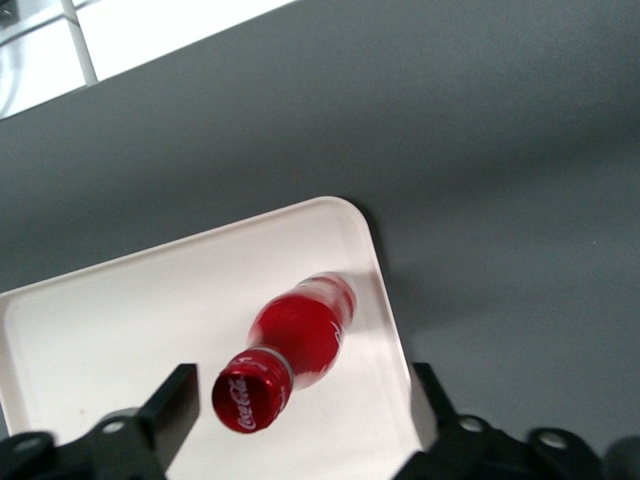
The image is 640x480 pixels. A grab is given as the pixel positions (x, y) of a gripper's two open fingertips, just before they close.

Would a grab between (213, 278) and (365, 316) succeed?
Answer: No

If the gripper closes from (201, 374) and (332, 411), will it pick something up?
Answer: Yes

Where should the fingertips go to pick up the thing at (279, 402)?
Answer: [[236, 320], [323, 394]]

